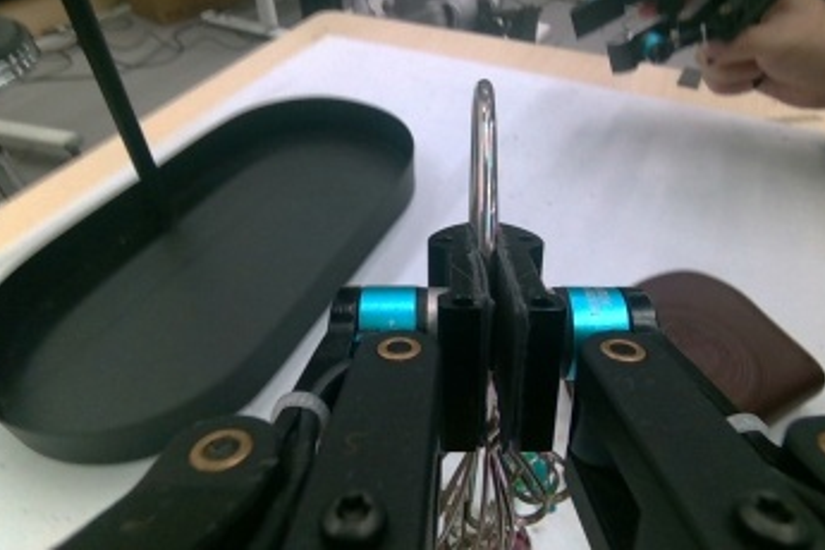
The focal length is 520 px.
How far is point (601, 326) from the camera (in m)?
0.08
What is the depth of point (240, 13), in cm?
221.6
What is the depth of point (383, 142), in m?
0.40
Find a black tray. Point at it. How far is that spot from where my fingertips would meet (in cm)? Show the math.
Where the fingertips would meet: at (482, 291), depth ≈ 11.2 cm
Black tray: at (144, 324), depth ≈ 28.2 cm
Forward = object depth - fingertip depth = 28.2 - 11.2 = 17.0 cm
Right of the fingertips ≈ -16.9 cm
Down from the fingertips ≈ 2.8 cm
Straight-line distance = √(forward² + right² + down²) = √(17.0² + (-16.9)² + 2.8²) = 24.1 cm
